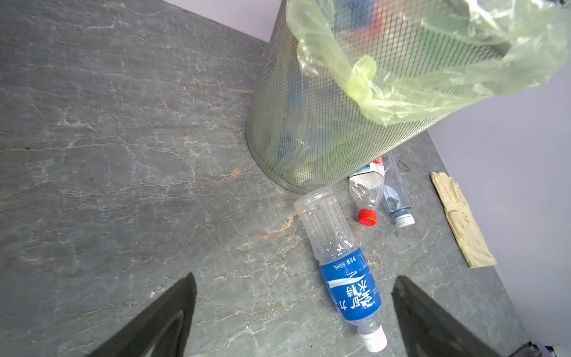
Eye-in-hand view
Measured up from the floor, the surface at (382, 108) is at 21.6 cm.
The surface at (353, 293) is 5.7 cm above the floor.
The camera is 28.7 cm above the floor.
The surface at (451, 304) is 0.0 cm above the floor.
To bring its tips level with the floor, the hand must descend 19.0 cm.
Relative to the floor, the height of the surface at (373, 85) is 22.3 cm.
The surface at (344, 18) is 23.7 cm above the floor.
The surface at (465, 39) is 27.3 cm above the floor.
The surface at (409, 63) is 24.6 cm above the floor.
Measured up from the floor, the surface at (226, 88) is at 0.0 cm.
